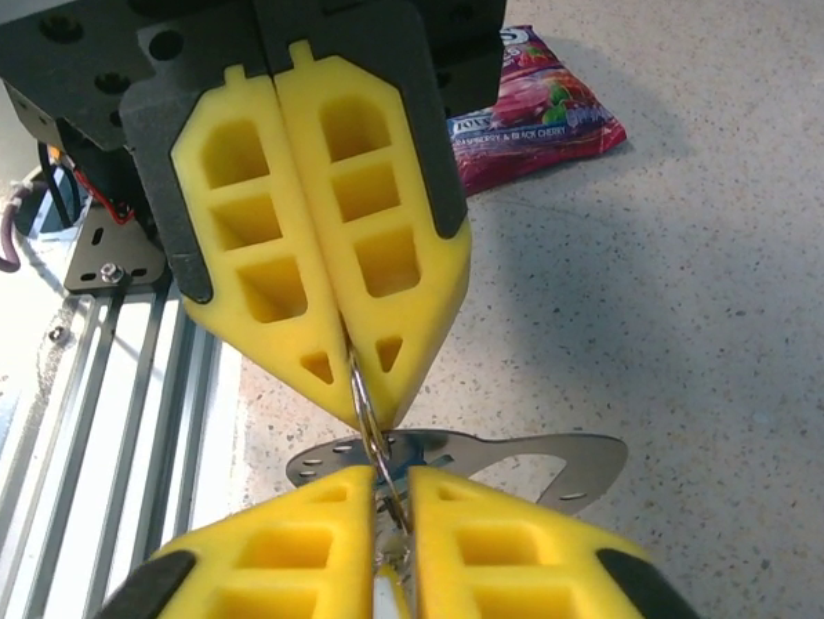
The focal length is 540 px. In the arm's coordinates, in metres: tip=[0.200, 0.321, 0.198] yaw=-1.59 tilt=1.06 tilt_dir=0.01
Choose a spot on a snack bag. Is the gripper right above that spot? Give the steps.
Snack bag: pixel (534, 108)
Where the gripper would land: (415, 599)
Gap right in the picture ~ 0.094 m
Gap up in the picture ~ 0.297 m
Picture right, in the arm's axes = (cos(yaw), sin(yaw)) = (cos(-1.59), sin(-1.59)) = (-0.019, -1.000)
Picture up, in the arm's axes = (-sin(yaw), cos(yaw)) = (1.000, -0.019)
Move = gap right * picture right + gap up * picture up = 0.094 * (-0.019, -1.000) + 0.297 * (1.000, -0.019) = (0.295, -0.100) m
Target = tip + move = (0.200, 0.321) + (0.295, -0.100) = (0.495, 0.221) m
Length of the move = sqrt(0.295**2 + (-0.100)**2) = 0.311 m
Lined up (within 0.02 m)? 0.311 >= 0.02, so no
